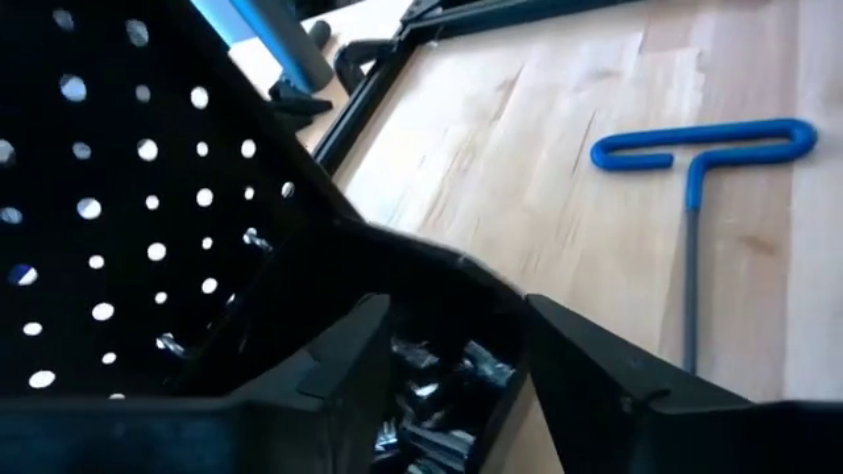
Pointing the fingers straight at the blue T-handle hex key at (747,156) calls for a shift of sixteen centimetres right and two centimetres up.
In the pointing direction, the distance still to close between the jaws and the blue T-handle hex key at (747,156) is twelve centimetres.
